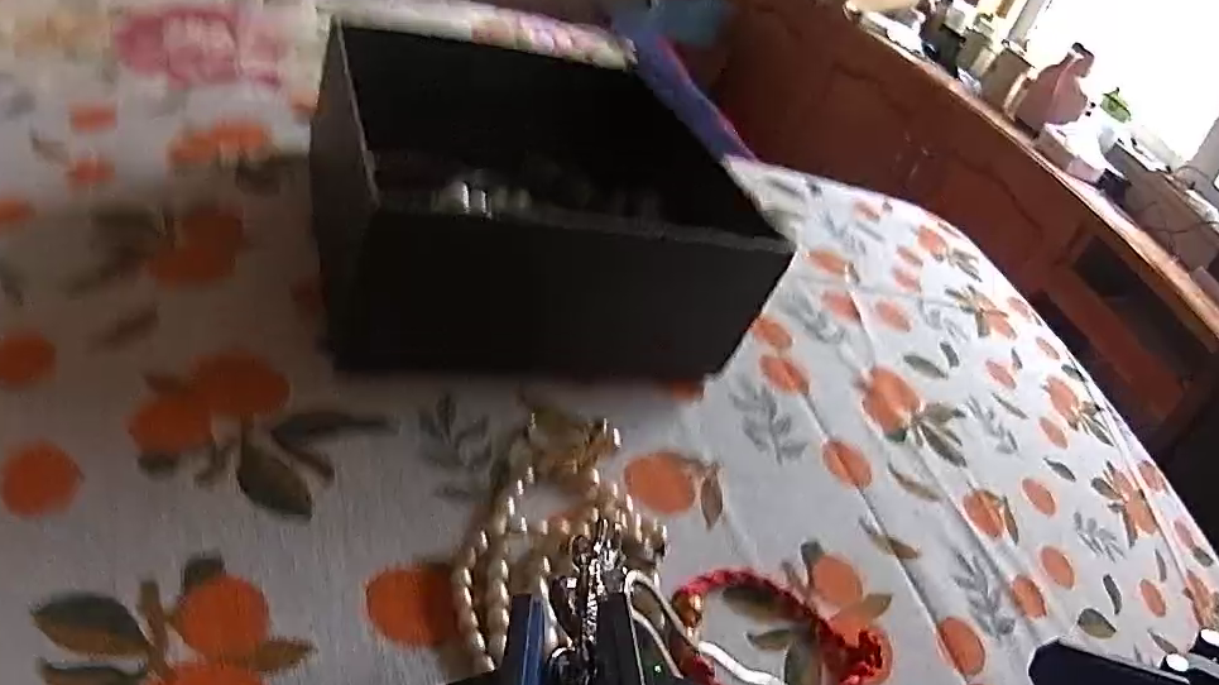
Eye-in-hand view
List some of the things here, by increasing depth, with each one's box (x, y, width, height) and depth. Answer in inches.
pearl necklace: [452, 412, 215, 259], 7.1 in
black open box: [311, 23, 481, 356], 7.3 in

